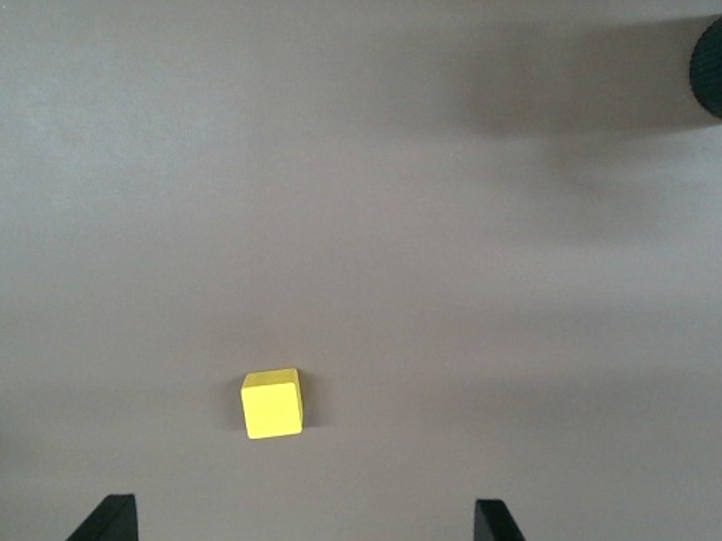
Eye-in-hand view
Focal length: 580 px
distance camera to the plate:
Not in this picture.
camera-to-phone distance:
No phone visible.
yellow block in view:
Yes.
